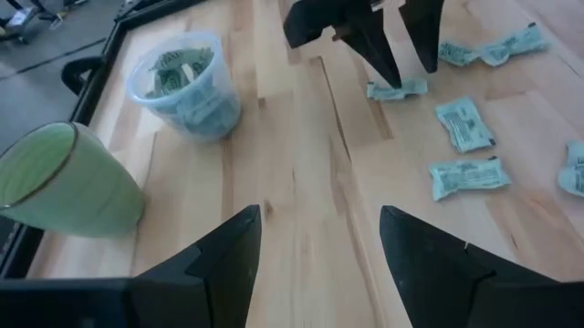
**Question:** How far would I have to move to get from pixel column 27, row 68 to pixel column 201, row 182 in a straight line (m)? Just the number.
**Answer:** 3.714

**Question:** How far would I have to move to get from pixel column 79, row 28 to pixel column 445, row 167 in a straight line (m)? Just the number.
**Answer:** 3.920

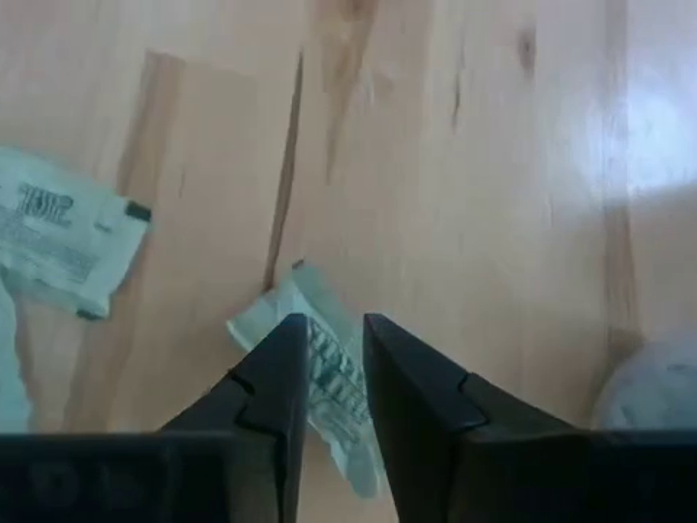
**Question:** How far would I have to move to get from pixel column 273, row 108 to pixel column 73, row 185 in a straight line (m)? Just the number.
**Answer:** 0.060

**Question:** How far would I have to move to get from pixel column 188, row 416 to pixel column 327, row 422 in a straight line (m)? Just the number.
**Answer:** 0.067

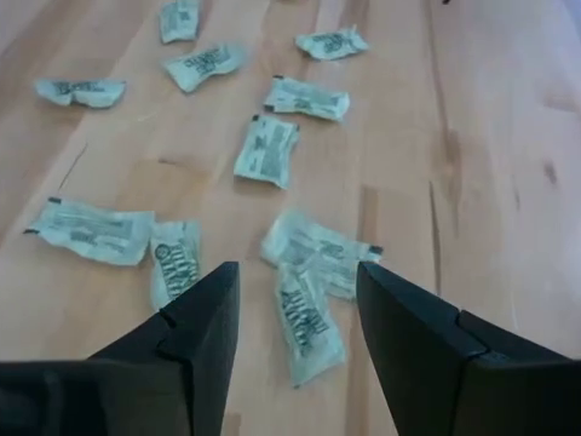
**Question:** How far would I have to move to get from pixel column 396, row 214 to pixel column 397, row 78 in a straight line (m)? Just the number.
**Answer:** 0.127

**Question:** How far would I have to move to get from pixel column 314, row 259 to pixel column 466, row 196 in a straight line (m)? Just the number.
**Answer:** 0.110

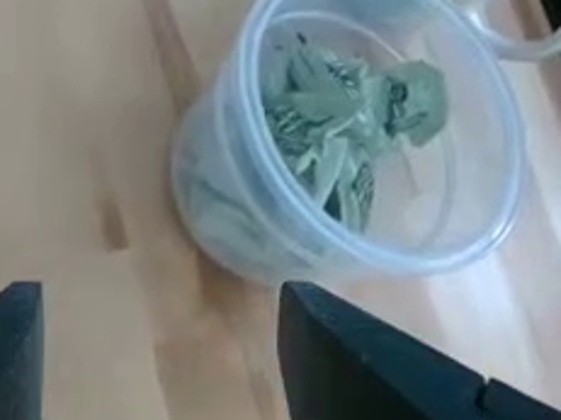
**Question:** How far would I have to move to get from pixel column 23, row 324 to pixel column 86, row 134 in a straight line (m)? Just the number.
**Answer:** 0.211

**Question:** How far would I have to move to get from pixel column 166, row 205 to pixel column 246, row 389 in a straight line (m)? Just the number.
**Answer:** 0.074

